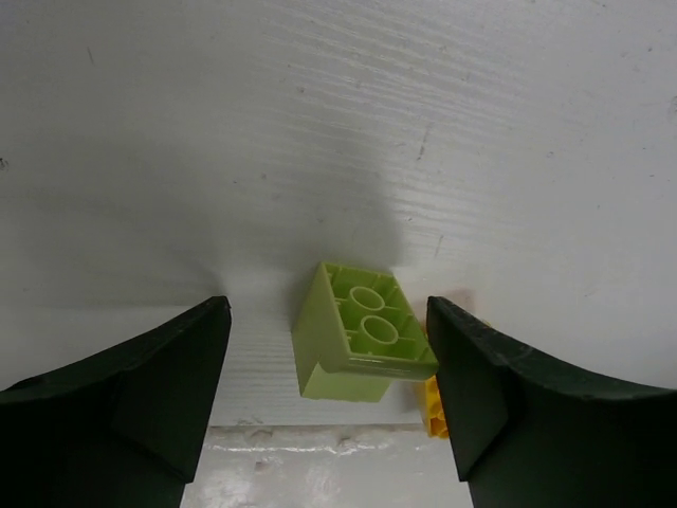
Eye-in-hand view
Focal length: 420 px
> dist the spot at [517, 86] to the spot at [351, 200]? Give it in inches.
Somewhere around 2.5 in.
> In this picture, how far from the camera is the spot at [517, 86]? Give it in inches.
Looks like 5.1 in.
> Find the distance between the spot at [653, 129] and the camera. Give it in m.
I'd estimate 0.150 m.
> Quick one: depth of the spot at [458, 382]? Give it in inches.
Depth: 4.3 in.
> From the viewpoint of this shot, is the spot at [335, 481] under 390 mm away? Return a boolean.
True
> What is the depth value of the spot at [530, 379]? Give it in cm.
Its depth is about 7.3 cm.
